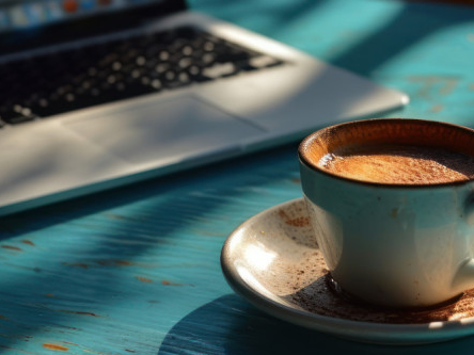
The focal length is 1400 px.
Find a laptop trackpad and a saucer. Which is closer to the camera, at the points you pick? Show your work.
Laptop trackpad: at (166, 130), depth ~ 72.9 cm
Saucer: at (314, 304), depth ~ 54.7 cm
Depths: 54.7 < 72.9
Closer: saucer
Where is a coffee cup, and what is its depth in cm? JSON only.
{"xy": [412, 210], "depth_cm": 52.0}
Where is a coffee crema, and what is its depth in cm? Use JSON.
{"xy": [401, 164], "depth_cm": 55.8}
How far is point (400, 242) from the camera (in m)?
0.527
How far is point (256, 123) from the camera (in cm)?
74.1
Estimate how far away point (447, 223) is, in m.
0.524
